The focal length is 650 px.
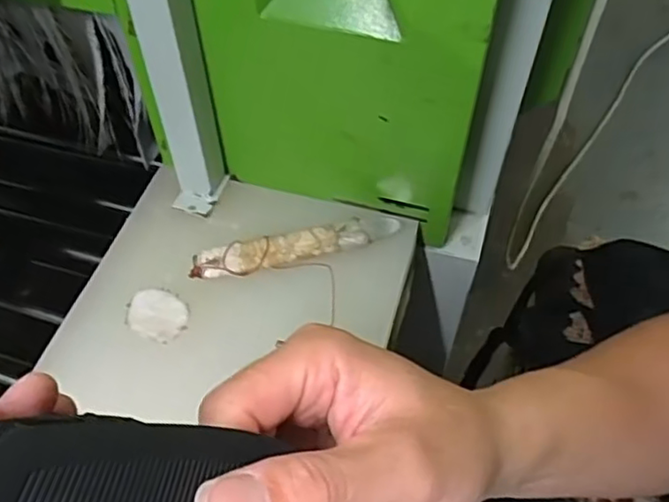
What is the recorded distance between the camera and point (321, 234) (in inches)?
20.18

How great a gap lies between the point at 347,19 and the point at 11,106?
33.2 cm

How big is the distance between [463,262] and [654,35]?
178.7 cm

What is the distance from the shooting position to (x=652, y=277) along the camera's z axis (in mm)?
715

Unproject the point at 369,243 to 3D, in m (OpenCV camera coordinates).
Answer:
(0.028, -0.006, 0.516)

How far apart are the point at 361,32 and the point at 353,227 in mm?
160

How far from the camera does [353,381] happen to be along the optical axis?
0.236m

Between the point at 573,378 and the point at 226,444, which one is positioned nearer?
the point at 226,444

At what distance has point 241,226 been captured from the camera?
0.543 meters

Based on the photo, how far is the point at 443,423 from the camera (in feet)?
0.769

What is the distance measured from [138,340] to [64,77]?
24.4 centimetres

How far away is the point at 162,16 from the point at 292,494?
12.96 inches

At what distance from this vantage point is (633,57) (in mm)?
1989

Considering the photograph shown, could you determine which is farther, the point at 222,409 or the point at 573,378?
the point at 573,378

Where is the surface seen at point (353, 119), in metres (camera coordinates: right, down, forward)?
(0.014, -0.096, 0.477)

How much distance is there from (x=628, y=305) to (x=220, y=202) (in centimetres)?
46.1

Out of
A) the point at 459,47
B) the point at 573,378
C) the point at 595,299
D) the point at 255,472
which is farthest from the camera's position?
the point at 595,299

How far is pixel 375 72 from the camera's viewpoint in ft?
1.426

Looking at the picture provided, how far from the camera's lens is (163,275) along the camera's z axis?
0.507m

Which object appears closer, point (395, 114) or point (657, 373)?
point (657, 373)

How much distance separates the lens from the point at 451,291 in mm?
586

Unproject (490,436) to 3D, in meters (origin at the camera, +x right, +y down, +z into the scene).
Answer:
(0.059, 0.070, 0.250)

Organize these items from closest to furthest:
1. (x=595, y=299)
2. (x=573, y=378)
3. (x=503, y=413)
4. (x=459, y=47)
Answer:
(x=503, y=413) → (x=573, y=378) → (x=459, y=47) → (x=595, y=299)
